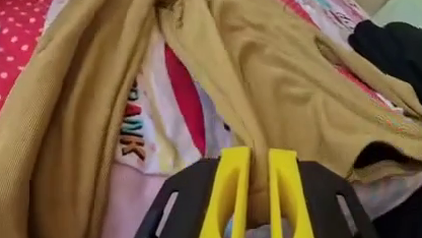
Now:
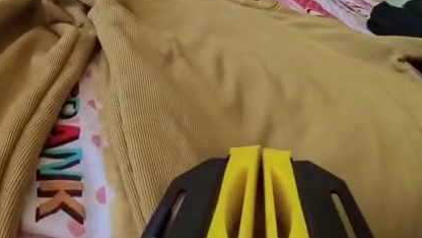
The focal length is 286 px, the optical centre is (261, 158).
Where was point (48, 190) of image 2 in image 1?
[126, 141]
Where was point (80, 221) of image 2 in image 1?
[142, 159]
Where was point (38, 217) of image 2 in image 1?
[123, 154]
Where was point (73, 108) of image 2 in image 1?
[135, 94]
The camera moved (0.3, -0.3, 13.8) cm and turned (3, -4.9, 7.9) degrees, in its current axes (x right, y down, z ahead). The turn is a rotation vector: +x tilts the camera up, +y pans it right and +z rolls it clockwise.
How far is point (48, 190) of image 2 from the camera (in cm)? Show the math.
In image 1: (126, 141)
Lens distortion: too large to triangulate
Depth by eye ≈ 11.9 cm
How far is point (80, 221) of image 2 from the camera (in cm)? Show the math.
In image 1: (142, 159)
Lens distortion: too large to triangulate
Depth by eye ≈ 12.1 cm
